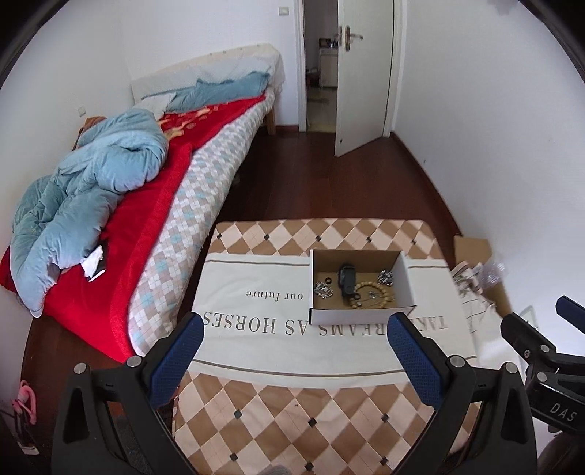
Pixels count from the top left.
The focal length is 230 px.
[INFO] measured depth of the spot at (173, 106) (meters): 1.45
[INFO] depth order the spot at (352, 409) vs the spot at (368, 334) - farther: spot at (368, 334)
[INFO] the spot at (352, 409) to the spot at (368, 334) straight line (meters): 0.14
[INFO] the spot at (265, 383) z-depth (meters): 0.32
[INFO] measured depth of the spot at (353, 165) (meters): 1.60
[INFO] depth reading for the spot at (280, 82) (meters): 1.62
